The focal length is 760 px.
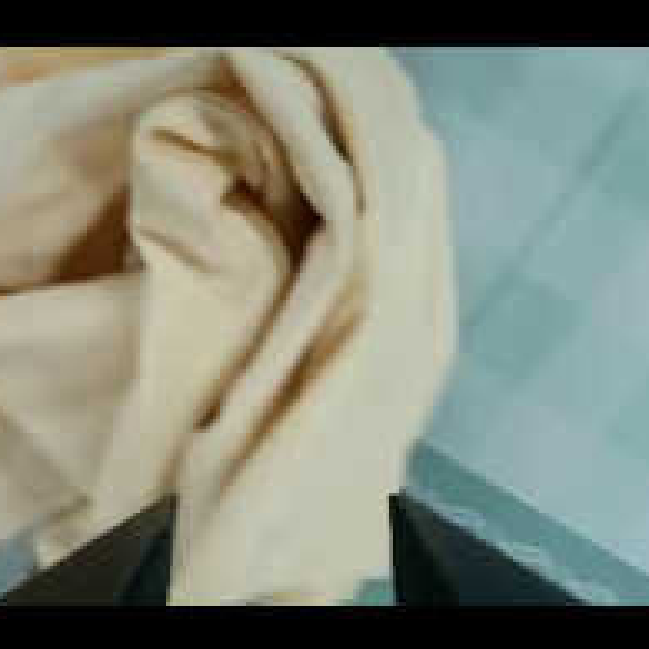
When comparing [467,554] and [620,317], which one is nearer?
[467,554]

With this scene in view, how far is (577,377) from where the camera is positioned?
1.025 ft

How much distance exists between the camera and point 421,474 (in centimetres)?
32.0

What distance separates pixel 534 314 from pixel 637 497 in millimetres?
89

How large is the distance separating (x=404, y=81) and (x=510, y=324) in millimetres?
102

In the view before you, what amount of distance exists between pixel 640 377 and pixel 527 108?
0.376 ft

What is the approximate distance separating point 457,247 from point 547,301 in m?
0.04

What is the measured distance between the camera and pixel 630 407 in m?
0.31

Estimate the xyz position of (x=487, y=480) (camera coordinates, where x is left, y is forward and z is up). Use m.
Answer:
(-0.068, 0.320, -0.065)

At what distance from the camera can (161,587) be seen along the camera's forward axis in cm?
17.2

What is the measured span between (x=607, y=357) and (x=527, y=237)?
0.06 m

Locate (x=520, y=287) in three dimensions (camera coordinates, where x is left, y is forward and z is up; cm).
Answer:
(-7.7, 30.7, 1.4)

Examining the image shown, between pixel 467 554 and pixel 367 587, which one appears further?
pixel 367 587

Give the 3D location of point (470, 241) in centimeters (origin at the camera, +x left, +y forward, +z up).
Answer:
(-5.7, 30.5, 3.2)

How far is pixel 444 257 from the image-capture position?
299mm

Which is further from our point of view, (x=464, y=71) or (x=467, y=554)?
(x=464, y=71)

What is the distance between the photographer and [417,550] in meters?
0.17

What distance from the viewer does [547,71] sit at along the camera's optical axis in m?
0.29

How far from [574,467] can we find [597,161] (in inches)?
4.79

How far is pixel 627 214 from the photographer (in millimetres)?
302

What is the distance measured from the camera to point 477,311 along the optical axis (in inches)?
12.17
